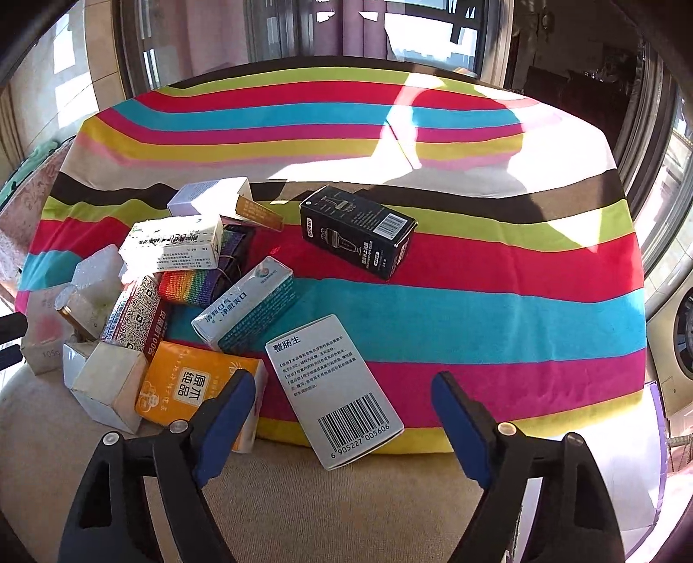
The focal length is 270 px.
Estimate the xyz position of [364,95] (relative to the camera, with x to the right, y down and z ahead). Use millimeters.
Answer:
(40, -363, 372)

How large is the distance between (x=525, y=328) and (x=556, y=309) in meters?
0.05

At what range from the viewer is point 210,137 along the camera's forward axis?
1.176ft

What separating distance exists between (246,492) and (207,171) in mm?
390

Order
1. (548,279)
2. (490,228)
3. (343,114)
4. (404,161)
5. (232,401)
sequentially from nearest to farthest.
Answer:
(232,401) → (548,279) → (490,228) → (404,161) → (343,114)

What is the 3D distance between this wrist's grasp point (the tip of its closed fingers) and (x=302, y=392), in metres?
0.03

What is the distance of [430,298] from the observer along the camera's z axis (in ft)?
0.62

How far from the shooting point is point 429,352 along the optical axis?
165mm

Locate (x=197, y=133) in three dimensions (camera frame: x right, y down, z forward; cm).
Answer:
(-25.7, -29.7, 35.8)

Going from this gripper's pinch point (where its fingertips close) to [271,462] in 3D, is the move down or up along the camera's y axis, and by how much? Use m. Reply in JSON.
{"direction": "down", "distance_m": 0.054}

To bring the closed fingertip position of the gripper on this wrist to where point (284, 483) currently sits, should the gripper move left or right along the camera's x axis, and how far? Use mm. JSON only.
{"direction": "left", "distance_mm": 32}

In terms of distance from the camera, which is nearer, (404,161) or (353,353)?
(353,353)

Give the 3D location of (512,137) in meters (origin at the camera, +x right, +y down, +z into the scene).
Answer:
(0.258, -0.245, 0.286)

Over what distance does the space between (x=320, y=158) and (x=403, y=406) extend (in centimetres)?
32.3

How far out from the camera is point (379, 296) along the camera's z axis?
7.50 inches

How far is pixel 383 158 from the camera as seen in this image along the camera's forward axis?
0.33 m

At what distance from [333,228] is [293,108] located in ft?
1.14

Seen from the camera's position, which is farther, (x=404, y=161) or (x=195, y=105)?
(x=195, y=105)

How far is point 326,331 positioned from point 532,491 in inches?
7.72

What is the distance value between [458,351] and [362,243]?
0.325 ft

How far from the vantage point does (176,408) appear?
115 mm

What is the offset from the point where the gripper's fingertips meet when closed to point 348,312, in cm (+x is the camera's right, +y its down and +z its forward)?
(0.3, -2.8, 5.3)

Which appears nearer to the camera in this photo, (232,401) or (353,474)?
(232,401)

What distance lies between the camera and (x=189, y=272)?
16.2cm

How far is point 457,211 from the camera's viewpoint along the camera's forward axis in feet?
0.85

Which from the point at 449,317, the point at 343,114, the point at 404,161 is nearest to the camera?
the point at 449,317

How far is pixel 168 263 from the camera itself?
0.501 feet
